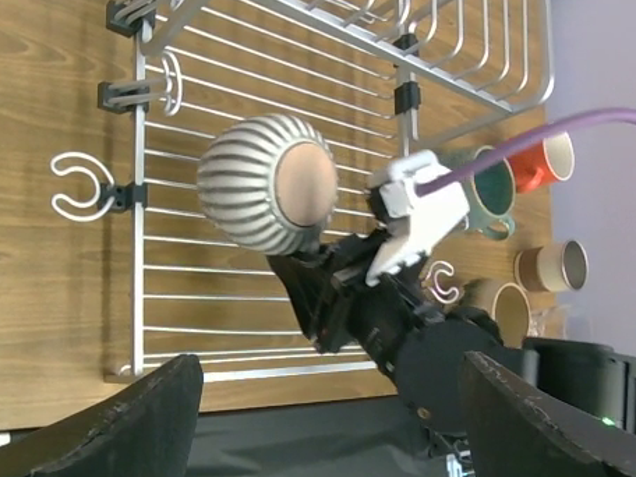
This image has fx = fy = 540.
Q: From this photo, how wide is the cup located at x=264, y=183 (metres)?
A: roughly 0.101 m
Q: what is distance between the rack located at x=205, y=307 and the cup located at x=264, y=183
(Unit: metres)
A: roughly 0.180 m
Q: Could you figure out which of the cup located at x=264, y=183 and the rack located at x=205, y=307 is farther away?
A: the rack
